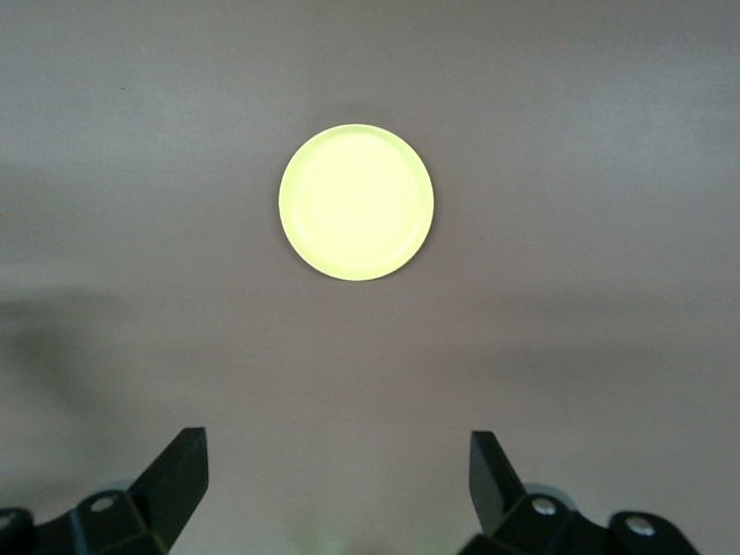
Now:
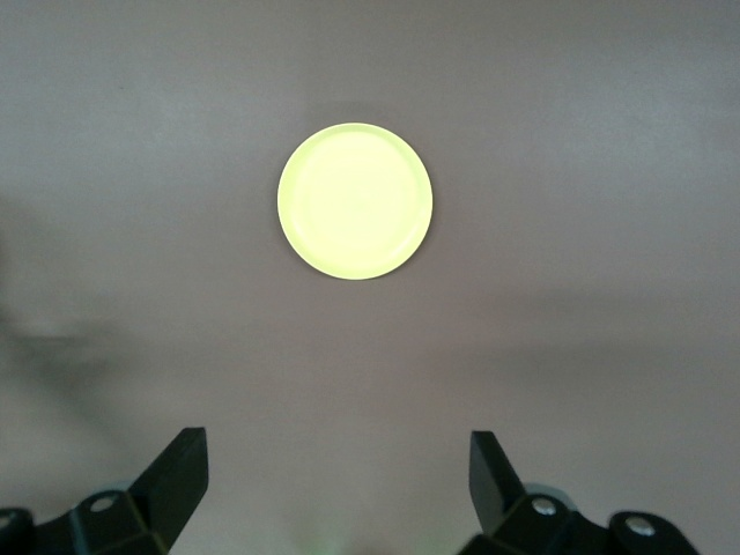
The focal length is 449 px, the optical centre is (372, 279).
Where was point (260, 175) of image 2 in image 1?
[262, 176]
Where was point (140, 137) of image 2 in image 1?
[142, 137]
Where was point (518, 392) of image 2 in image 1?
[519, 393]
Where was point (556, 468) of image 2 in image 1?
[557, 470]
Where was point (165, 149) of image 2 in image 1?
[167, 150]
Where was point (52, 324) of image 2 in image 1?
[53, 324]
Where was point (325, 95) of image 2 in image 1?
[327, 96]
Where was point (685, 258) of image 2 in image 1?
[685, 260]
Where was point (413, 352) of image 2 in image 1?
[414, 353]
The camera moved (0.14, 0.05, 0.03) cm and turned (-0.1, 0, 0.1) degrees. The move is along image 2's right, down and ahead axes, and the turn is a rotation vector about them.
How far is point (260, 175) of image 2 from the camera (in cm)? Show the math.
In image 1: (262, 176)
Lens distortion: small
Corrected for the turn = (262, 176) rotated by (0.1, 0, -0.1) degrees = (262, 175)
Parallax in x = 262 - 260 = 2 px, too small to triangulate
Depth ≈ 54.4 cm
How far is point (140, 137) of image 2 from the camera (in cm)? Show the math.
In image 1: (142, 137)
Lens distortion: small
Corrected for the turn = (142, 137) rotated by (0.1, 0, -0.1) degrees = (142, 137)
Parallax in x = 142 - 140 = 2 px, too small to triangulate
Depth ≈ 53.8 cm
